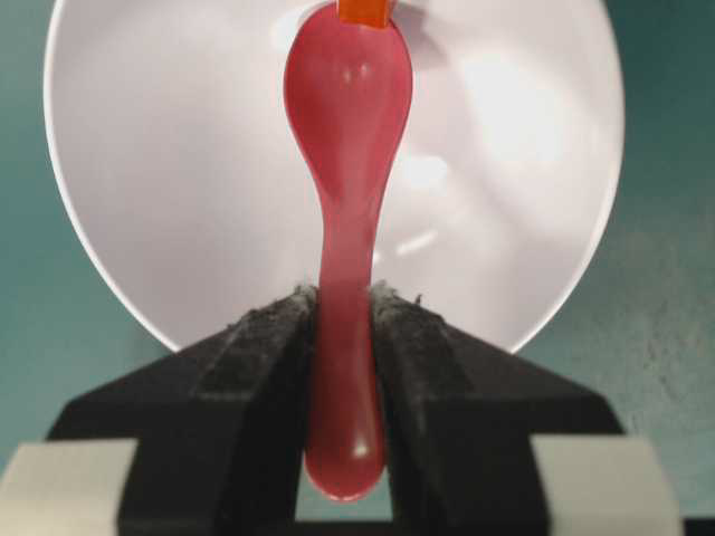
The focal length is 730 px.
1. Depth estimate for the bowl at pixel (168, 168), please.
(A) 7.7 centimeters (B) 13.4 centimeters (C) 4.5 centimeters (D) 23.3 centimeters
D
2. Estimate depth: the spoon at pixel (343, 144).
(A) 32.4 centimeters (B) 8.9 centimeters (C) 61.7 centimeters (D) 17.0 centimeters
D
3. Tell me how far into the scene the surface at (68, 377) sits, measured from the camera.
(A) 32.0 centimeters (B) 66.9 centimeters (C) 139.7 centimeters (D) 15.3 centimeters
A
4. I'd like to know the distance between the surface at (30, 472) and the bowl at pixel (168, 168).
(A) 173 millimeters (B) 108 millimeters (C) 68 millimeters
A
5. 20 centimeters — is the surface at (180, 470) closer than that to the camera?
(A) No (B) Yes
B
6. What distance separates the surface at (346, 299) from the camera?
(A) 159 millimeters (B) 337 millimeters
A
